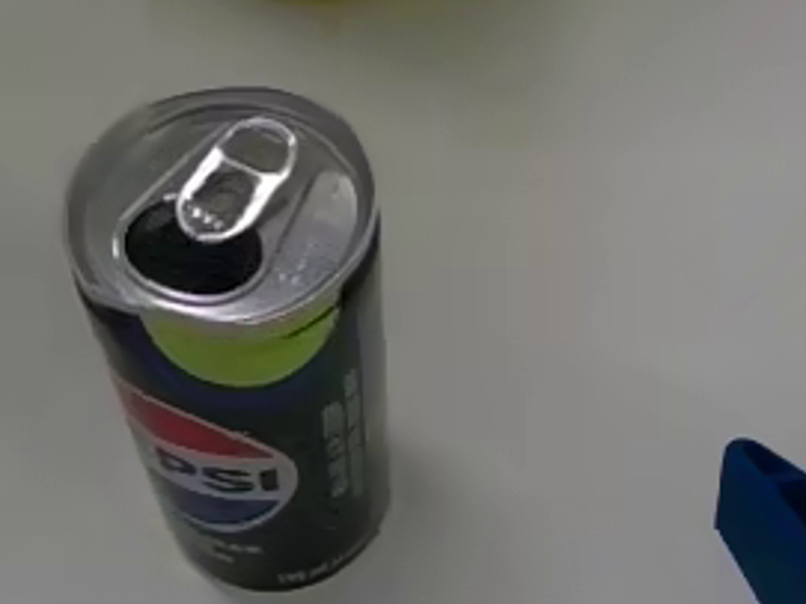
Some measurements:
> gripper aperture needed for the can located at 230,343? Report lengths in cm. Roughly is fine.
5 cm
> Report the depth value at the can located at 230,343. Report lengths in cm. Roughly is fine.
18 cm
